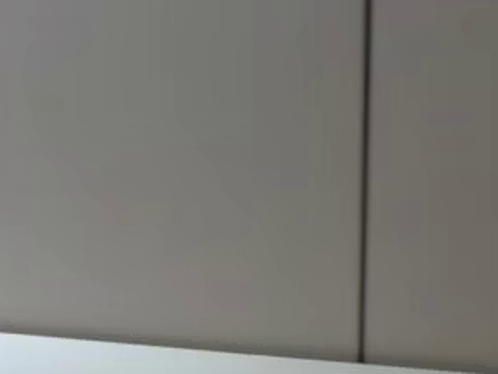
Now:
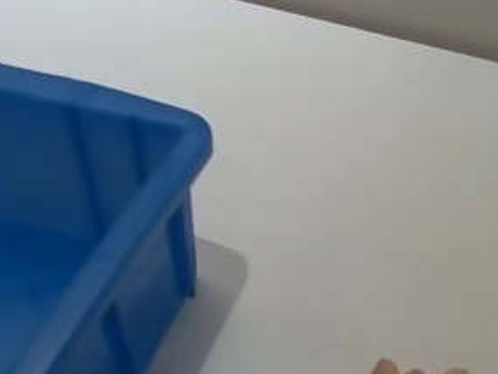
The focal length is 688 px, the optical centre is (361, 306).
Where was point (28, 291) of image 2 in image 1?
out of view
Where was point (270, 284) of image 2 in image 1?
out of view
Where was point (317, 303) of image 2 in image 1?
out of view
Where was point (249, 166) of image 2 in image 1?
out of view
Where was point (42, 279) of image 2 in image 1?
out of view
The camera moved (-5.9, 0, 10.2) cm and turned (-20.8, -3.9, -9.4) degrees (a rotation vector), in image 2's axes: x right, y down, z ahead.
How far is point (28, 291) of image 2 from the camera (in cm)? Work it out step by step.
In image 1: out of view, so can't triangulate
Depth by eye: about 26.9 cm
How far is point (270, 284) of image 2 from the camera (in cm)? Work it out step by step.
In image 1: out of view, so can't triangulate
Depth by eye: about 29.1 cm
